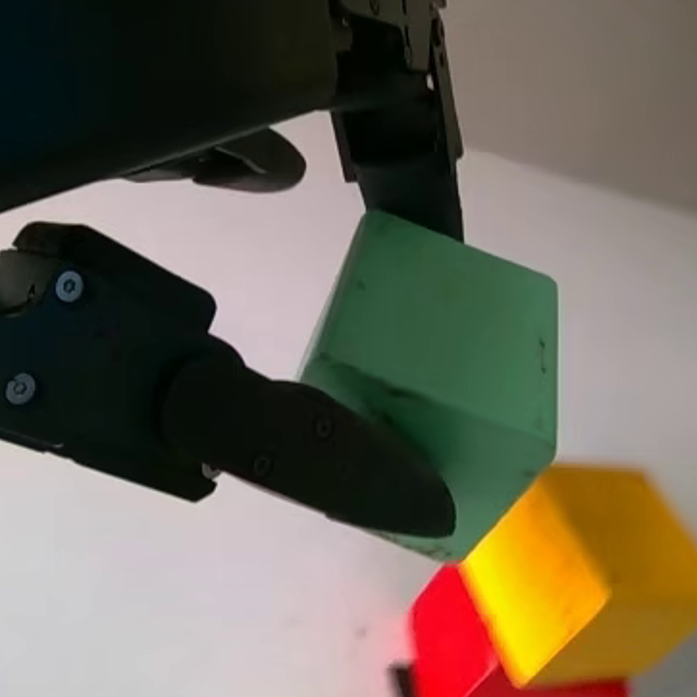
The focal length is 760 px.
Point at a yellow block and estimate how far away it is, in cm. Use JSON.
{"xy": [590, 570], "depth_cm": 19.2}
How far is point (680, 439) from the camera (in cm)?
41.0
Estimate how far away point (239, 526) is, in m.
0.273
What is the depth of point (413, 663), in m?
0.259
